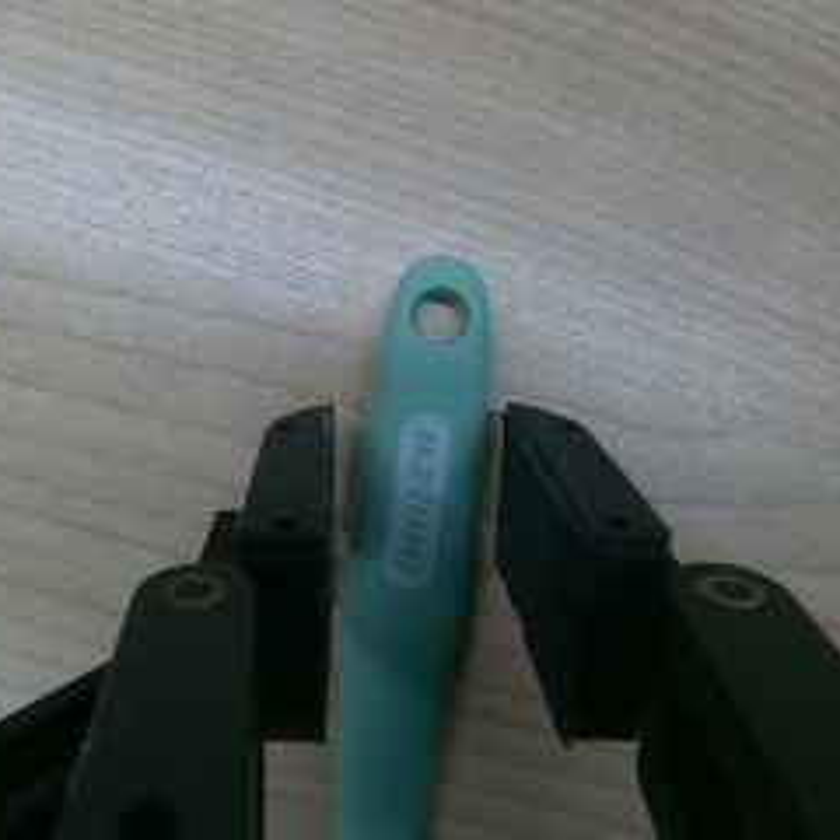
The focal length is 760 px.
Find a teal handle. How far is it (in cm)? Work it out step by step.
Location: (432, 393)
Endpoints: (354, 543), (469, 557)
Size in the image = sqrt((469 - 354)^2 + (557 - 543)^2) = 116 px
Actual size ≈ 1.4 cm
Depth = focal length * actual size / size in the image = 760 * 1.4 / 116 = 9.2 cm
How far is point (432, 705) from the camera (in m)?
0.096
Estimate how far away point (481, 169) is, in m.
0.112
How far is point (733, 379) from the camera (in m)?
0.112
